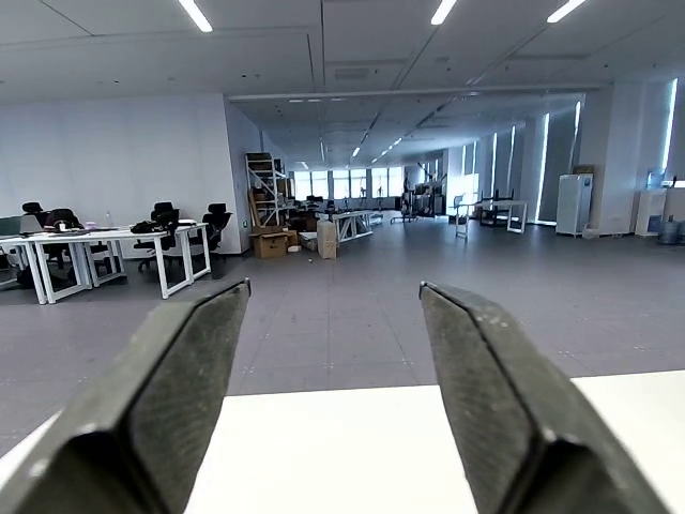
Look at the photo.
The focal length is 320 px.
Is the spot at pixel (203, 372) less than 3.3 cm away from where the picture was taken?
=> No
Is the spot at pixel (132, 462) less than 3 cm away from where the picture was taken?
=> No
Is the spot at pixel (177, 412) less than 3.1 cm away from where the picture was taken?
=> No
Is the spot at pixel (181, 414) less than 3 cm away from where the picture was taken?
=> No
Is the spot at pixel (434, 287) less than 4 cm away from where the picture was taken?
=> No
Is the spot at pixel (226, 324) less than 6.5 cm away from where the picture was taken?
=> No
